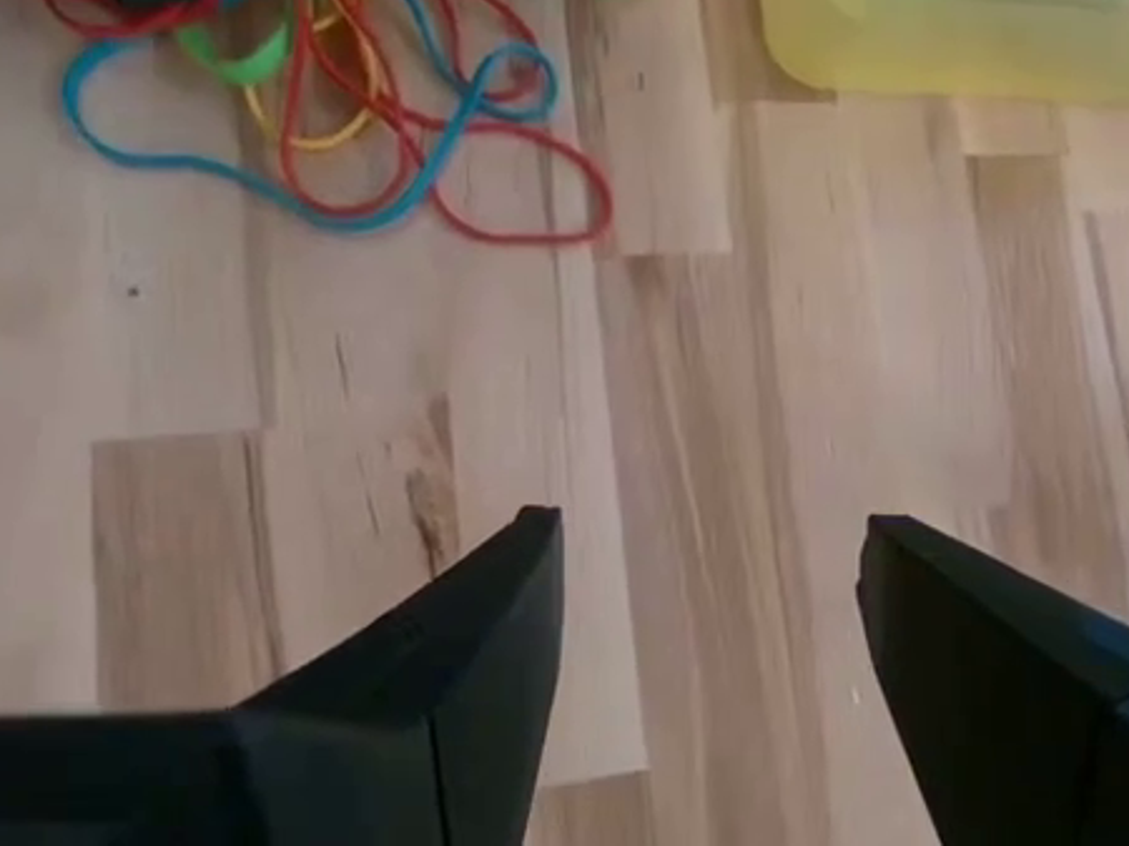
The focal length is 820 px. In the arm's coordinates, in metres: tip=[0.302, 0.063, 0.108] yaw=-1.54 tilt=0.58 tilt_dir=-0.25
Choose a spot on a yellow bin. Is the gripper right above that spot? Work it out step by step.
Yellow bin: pixel (876, 28)
Where the gripper would land: (605, 547)
Gap right in the image ≈ 0.068 m
Gap up in the image ≈ 0.142 m
Image right, in the arm's axes = (cos(yaw), sin(yaw)) = (cos(-1.54), sin(-1.54)) = (0.031, -1.000)
Image up, in the arm's axes = (-sin(yaw), cos(yaw)) = (1.000, 0.031)
Move = gap right · image right + gap up · image up = 0.068 · (0.031, -1.000) + 0.142 · (1.000, 0.031) = (0.144, -0.064) m
Target = tip + move = (0.302, 0.063) + (0.144, -0.064) = (0.446, -0.001) m
Distance to move = √(0.144² + (-0.064)²) = 0.158 m
Lined up (within 0.02 m)? 0.158 ≥ 0.02, so no
